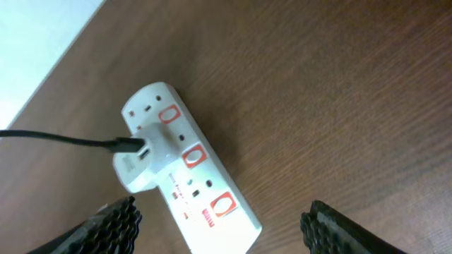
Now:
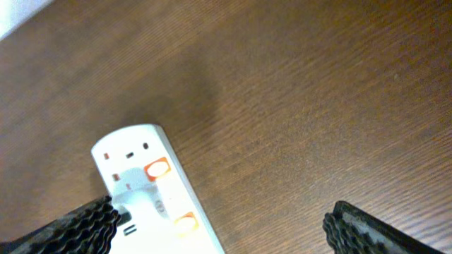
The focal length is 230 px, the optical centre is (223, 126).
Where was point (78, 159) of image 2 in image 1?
[117, 128]
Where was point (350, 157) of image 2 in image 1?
[339, 72]
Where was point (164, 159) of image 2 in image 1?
[174, 105]
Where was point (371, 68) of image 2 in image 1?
out of view
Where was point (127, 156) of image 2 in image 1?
[146, 110]
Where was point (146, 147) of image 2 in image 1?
[159, 99]
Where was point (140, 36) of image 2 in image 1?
[153, 22]
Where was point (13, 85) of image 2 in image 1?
[72, 84]
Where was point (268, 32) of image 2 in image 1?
out of view
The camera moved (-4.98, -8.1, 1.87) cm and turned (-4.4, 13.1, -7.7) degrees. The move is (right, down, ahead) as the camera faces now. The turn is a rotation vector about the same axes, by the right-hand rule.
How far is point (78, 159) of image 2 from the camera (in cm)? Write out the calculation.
Match in image 1: (117, 128)
Lens distortion: small
With the camera's turn undone = (117, 128) rotated by (4.4, -13.1, 7.7) degrees = (46, 89)
Parallax in y = 89 - 159 = -70 px
Pixels from centre = 89 - 126 = -37 px
Depth = (focal length * move down - pixels from centre * move ahead) / parallax = (230 * (-8.1) - (-37) * 1.87) / (-70) = (-1863 - (-69.19)) / (-70) = -1793.81 / (-70) = 25.6 cm
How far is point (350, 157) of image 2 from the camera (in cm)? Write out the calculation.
Match in image 1: (339, 72)
Lens distortion: small
With the camera's turn undone = (339, 72) rotated by (4.4, -13.1, 7.7) degrees = (287, 70)
Parallax in y = 70 - 157 = -87 px
Pixels from centre = 70 - 126 = -56 px
Depth = (focal length * move down - pixels from centre * move ahead) / parallax = (230 * (-8.1) - (-56) * 1.87) / (-87) = (-1863 - (-104.72)) / (-87) = -1758.28 / (-87) = 20.2 cm
